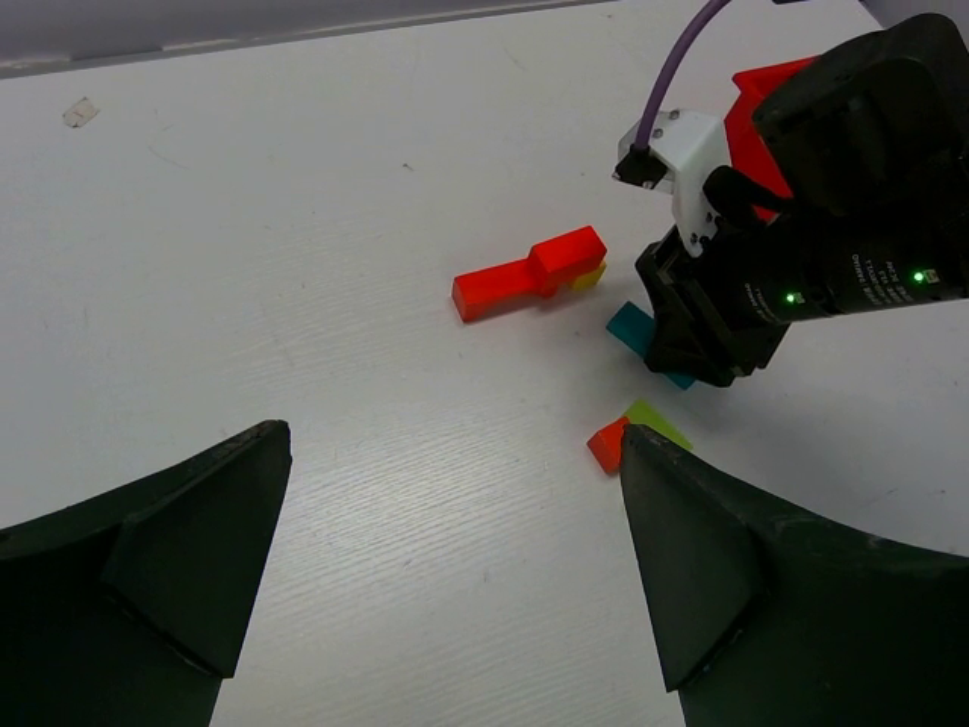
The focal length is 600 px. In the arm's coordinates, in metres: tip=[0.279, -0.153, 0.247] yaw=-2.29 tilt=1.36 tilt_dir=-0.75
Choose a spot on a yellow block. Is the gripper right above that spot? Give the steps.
Yellow block: pixel (586, 280)
Going straight down, the gripper lands at: (403, 574)
Error right in the picture ~ 0.125 m
Error up in the picture ~ 0.214 m
Picture right, in the arm's axes = (cos(yaw), sin(yaw)) = (cos(-2.29), sin(-2.29)) = (-0.659, -0.752)
Picture up, in the arm's axes = (-sin(yaw), cos(yaw)) = (0.752, -0.659)
Move = error right * picture right + error up * picture up = 0.125 * (-0.659, -0.752) + 0.214 * (0.752, -0.659) = (0.079, -0.235) m
Goal = tip + move = (0.279, -0.153) + (0.079, -0.235) = (0.358, -0.388) m
Distance to move = sqrt(0.079**2 + (-0.235)**2) = 0.248 m
Lined up (within 0.02 m)? 0.248 >= 0.02, so no
